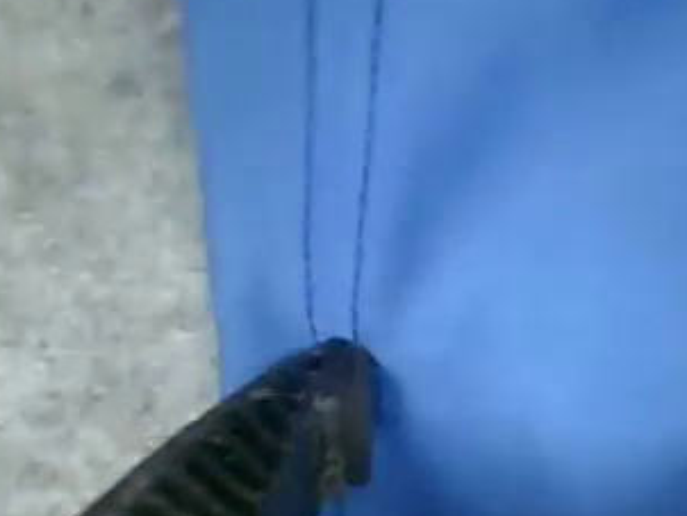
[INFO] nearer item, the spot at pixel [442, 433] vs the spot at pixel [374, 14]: spot at pixel [374, 14]
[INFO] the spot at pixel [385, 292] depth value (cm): 10.8
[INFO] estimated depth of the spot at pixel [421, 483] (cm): 12.0
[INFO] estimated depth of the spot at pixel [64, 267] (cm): 11.6
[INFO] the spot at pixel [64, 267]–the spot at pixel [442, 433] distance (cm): 4.5
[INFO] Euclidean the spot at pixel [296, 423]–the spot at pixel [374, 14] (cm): 4.3
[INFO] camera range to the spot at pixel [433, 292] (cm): 10.7
